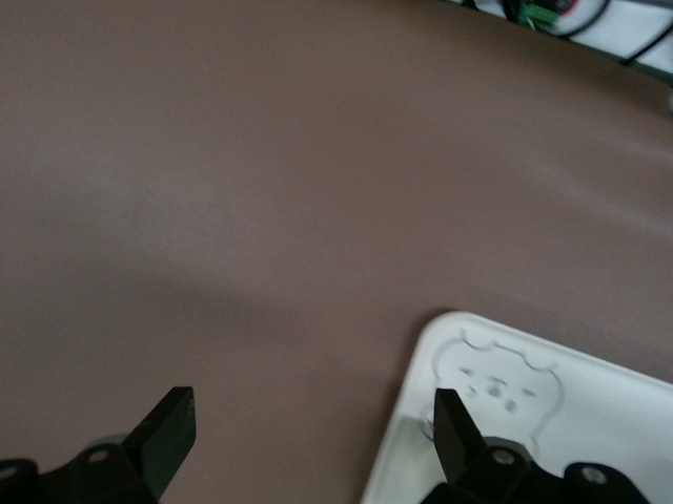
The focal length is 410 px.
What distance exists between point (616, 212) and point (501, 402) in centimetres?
17.8

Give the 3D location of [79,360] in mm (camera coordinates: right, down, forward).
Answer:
(-207, 83, 321)

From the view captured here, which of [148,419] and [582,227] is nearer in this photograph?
[148,419]

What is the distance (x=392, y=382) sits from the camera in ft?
1.047

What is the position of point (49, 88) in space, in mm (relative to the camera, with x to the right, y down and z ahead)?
(-238, -138, 332)

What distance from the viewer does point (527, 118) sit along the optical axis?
12.93 inches

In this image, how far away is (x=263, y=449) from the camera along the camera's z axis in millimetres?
317

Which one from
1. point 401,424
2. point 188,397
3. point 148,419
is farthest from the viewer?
point 401,424

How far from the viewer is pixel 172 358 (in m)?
0.321

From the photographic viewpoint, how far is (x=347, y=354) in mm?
320

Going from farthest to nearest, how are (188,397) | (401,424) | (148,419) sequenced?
1. (401,424)
2. (188,397)
3. (148,419)

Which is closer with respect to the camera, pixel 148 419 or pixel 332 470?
pixel 148 419

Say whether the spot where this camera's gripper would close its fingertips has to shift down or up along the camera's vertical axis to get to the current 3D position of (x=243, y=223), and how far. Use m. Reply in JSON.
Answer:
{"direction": "up", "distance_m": 0.089}

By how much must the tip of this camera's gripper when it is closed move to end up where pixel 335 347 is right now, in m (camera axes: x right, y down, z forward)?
(0.007, 0.009, 0.156)

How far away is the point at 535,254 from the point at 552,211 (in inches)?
1.48

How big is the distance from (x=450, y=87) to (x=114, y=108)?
0.275 meters

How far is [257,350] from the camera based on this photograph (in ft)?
1.053

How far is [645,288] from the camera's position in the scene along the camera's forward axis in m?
0.322

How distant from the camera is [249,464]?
31.7 cm

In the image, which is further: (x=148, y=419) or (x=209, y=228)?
(x=209, y=228)

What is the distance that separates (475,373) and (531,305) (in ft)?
0.230

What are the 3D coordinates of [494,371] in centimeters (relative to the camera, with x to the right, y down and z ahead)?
(12.0, 8.9, 31.6)

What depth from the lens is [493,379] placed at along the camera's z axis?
315mm

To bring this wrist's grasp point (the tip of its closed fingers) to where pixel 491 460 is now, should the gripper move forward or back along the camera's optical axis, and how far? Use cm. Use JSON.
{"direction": "back", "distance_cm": 6.0}

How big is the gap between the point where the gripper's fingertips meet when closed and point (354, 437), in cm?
17.4

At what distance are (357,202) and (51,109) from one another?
10.32 inches

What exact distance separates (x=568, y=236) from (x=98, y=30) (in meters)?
0.419
